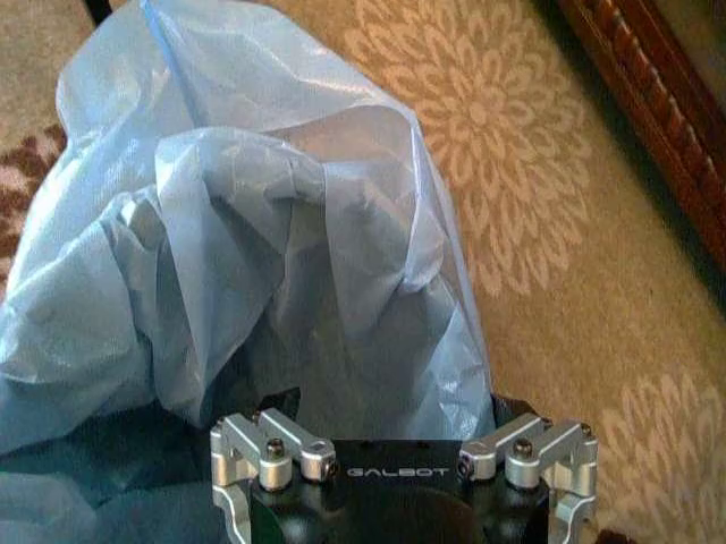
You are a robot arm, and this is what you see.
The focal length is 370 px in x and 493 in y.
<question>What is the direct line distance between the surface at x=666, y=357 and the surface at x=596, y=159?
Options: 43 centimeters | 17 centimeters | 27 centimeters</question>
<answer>27 centimeters</answer>
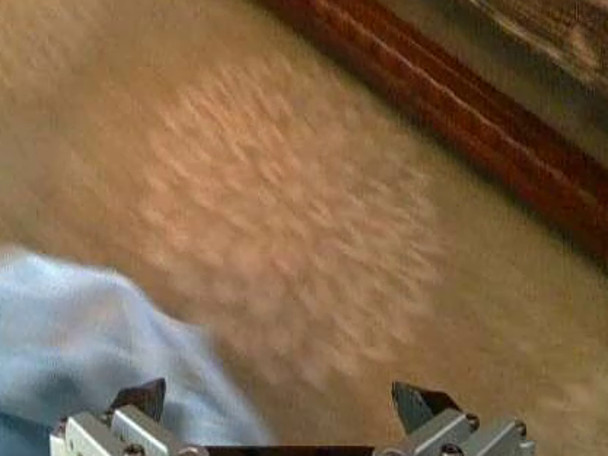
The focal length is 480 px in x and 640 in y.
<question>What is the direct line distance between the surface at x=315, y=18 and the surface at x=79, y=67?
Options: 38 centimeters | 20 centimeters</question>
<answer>38 centimeters</answer>
